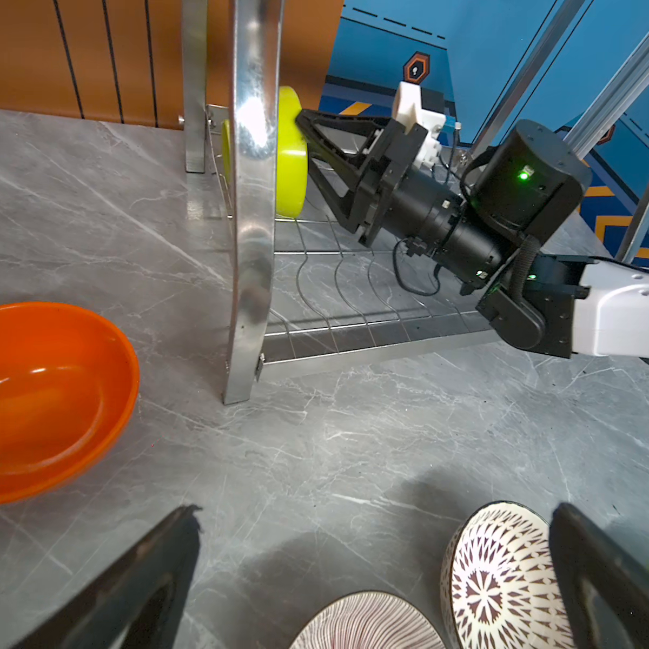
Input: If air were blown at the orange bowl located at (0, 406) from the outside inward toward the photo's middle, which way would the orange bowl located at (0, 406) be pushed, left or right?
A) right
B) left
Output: A
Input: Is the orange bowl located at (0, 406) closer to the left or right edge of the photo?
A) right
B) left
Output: B
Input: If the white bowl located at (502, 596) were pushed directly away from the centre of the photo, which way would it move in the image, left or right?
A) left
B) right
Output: B
